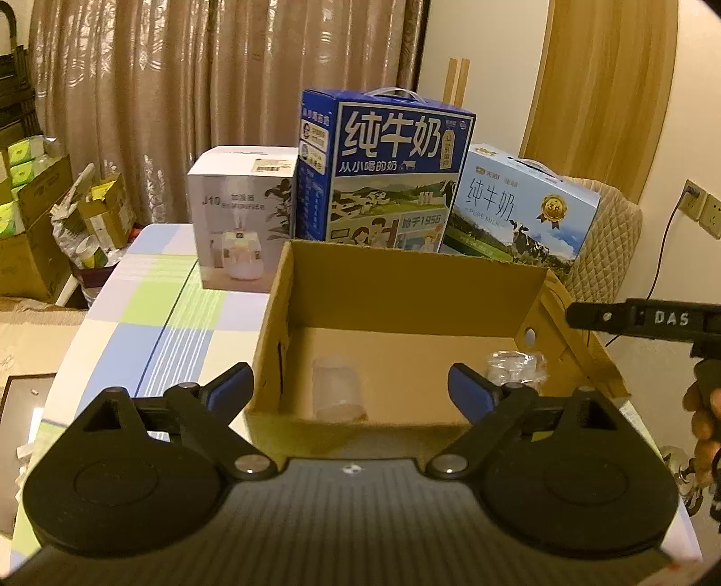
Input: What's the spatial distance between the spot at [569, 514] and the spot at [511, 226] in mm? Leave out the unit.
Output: 581
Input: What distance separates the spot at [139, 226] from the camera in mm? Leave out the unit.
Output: 1000
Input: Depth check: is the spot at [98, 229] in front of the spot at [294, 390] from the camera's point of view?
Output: No
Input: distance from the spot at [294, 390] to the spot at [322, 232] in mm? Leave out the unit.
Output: 190
